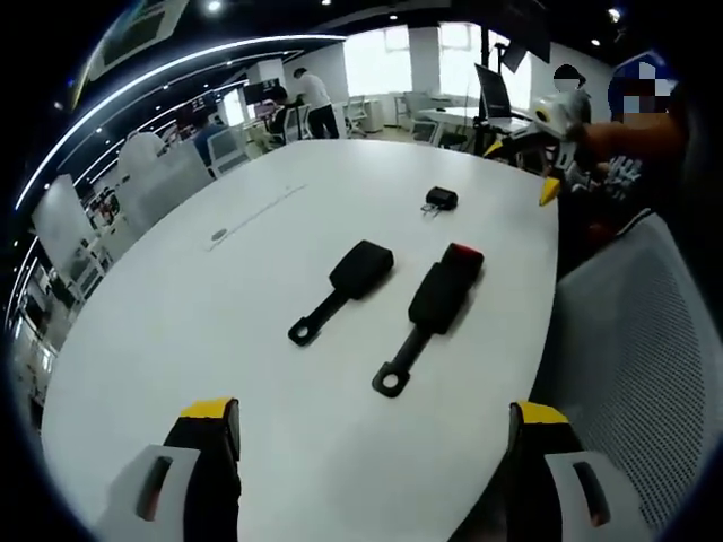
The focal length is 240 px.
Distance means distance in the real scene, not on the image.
range the spot at (x=186, y=165) to the spot at (x=362, y=394) = 1145 mm.
the spot at (x=347, y=184) vs the spot at (x=450, y=293) nearer camera = The spot at (x=450, y=293).
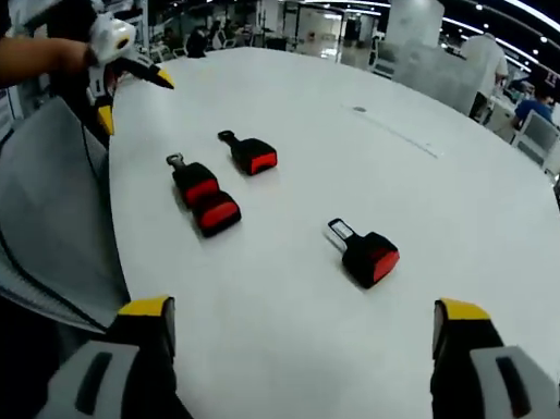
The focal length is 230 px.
range the spot at (x=262, y=10) to the spot at (x=347, y=15) = 2116 mm.
the spot at (x=347, y=15) vs the spot at (x=245, y=180) nearer camera = The spot at (x=245, y=180).
